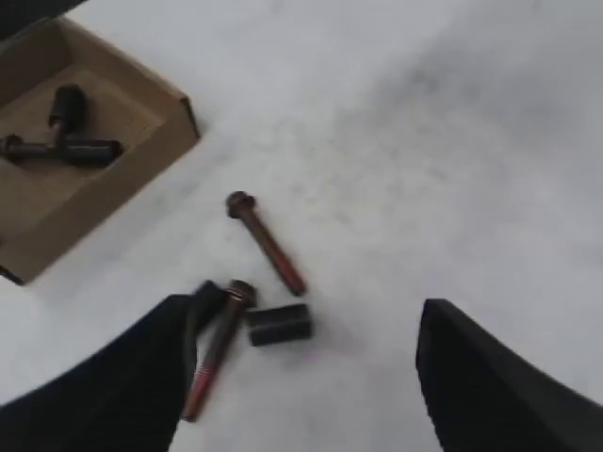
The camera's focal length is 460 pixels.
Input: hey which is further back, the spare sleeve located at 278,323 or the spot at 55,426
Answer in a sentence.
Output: Comparing the spot at 55,426 and the spare sleeve located at 278,323, the more distant object is the spare sleeve located at 278,323.
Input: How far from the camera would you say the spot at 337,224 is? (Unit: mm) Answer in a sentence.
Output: The spot at 337,224 lies at roughly 295 millimeters from the camera.
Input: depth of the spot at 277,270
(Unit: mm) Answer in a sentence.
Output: The spot at 277,270 has a depth from the camera of 274 millimeters.
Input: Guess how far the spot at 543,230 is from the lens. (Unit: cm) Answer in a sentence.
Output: The spot at 543,230 is at a depth of 28 centimeters.
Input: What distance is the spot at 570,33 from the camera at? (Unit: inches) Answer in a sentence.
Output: The spot at 570,33 is at a depth of 15 inches.
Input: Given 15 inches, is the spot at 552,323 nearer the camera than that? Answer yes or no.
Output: Yes.
